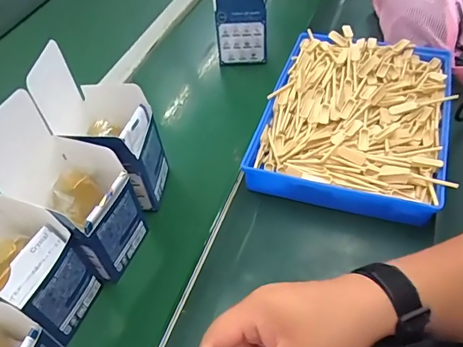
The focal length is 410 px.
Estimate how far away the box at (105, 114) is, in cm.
47.4
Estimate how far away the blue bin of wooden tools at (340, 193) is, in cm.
55.4
